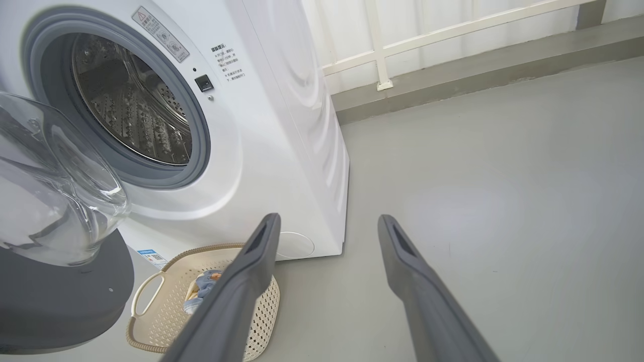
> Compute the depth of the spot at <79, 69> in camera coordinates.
44.3 cm
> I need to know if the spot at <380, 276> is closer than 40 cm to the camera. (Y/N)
N
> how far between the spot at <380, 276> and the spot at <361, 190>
29.0 cm
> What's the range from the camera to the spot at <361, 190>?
75.5 cm
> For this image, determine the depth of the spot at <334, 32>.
104.6 cm
